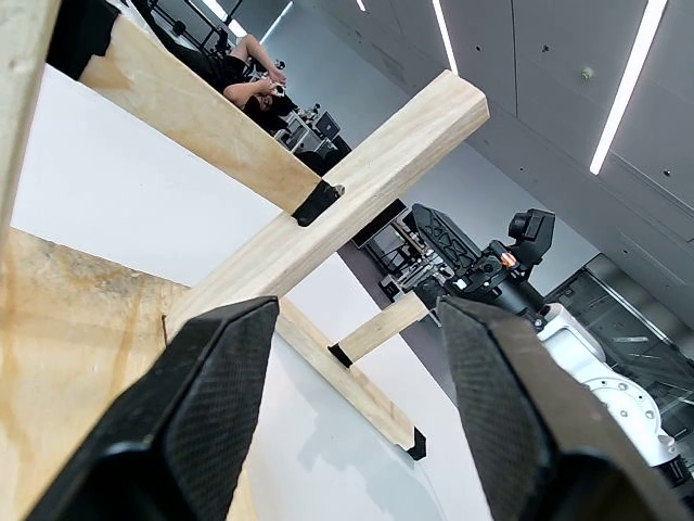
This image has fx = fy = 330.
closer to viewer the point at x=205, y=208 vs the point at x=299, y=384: the point at x=299, y=384
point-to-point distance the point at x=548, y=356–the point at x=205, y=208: 40.1 cm
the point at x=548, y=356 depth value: 6.3 cm
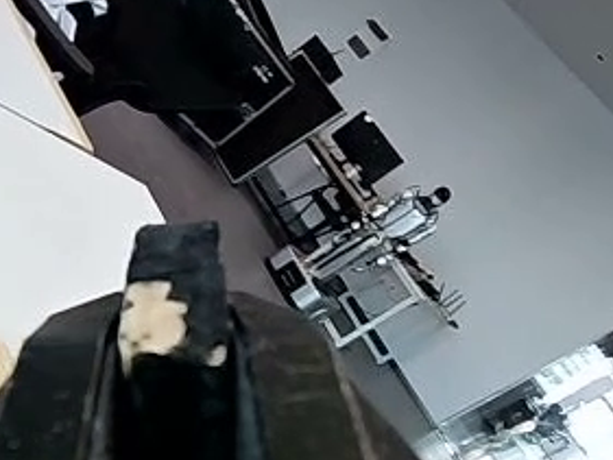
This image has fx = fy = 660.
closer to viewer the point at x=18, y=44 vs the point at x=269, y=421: the point at x=269, y=421
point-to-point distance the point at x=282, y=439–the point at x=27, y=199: 43.5 cm
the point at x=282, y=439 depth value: 6.0 cm
